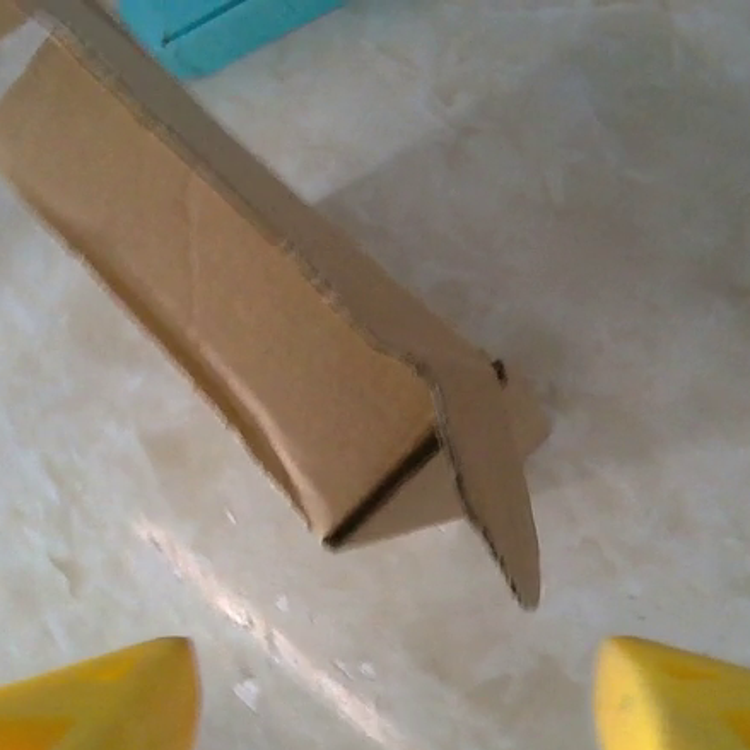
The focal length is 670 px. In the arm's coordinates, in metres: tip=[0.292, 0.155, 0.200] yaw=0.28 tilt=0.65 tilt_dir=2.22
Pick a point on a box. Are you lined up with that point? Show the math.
Box: at (241, 327)
Going straight down, the gripper lands at: (519, 570)
Offset right in the image ≈ -0.043 m
Offset up in the image ≈ 0.062 m
Image right, in the arm's axes = (cos(yaw), sin(yaw)) = (cos(0.28), sin(0.28)) = (0.961, 0.276)
Image up, in the arm's axes = (-sin(yaw), cos(yaw)) = (-0.276, 0.961)
Move = offset right * image right + offset up * image up = -0.043 * (0.961, 0.276) + 0.062 * (-0.276, 0.961) = (-0.058, 0.048) m
Target = tip + move = (0.292, 0.155) + (-0.058, 0.048) = (0.234, 0.203) m
Distance to move = sqrt((-0.058)^2 + 0.048^2) = 0.075 m
Lined up (within 0.02 m)? 0.075 >= 0.02, so no
